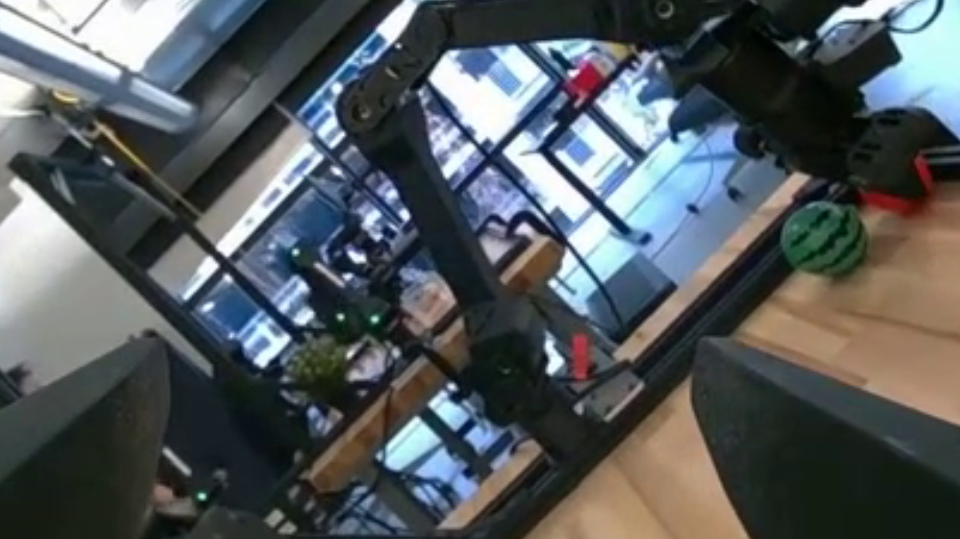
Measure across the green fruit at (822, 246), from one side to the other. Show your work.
Real size ≈ 5.4 cm
Opposite edges: (818, 271), (831, 205)
Size in pixels = sqrt((831 - 818)^2 + (271 - 205)^2) = 67 px
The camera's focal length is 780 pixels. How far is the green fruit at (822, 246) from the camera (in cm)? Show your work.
Depth = focal length * real size / size in pixels = 780 * 5.4 / 67 = 62.9 cm
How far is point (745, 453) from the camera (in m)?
0.096
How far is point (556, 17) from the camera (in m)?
0.608
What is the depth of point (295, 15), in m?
4.272
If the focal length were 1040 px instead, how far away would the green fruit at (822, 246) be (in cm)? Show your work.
Depth = focal length * real size / size in pixels = 1040 * 5.4 / 67 = 83.8 cm
